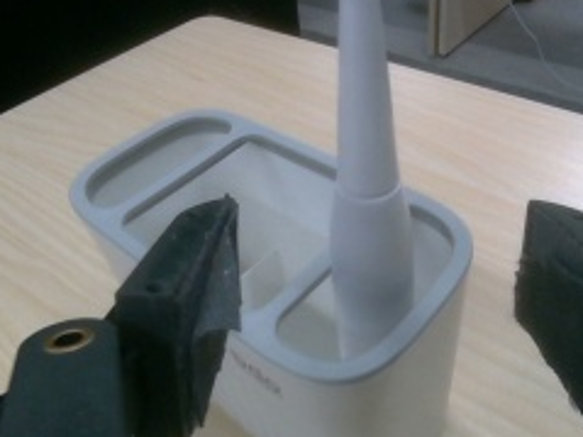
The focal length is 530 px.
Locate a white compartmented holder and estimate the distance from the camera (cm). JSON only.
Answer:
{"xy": [181, 169], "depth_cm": 21.1}

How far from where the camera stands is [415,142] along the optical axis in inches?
15.08

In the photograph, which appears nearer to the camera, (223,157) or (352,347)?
(352,347)

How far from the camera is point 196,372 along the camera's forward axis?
75 mm

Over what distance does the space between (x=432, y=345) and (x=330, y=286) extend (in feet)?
0.116

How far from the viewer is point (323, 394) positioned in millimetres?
140

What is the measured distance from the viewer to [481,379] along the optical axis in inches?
9.76

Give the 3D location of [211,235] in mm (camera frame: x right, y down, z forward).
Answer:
(-13, 3, 86)

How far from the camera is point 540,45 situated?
5.475 feet

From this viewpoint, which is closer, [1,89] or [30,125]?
[30,125]

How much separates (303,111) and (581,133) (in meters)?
0.212

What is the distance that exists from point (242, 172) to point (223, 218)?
142 mm

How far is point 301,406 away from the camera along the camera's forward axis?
15.3 cm

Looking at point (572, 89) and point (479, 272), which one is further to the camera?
point (572, 89)

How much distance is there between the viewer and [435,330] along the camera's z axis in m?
0.152

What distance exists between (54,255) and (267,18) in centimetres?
116.3

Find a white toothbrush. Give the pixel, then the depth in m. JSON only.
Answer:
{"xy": [367, 137], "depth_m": 0.121}

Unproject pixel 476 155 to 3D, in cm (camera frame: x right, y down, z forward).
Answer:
(13.1, -4.5, 36.5)

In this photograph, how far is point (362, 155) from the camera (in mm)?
123
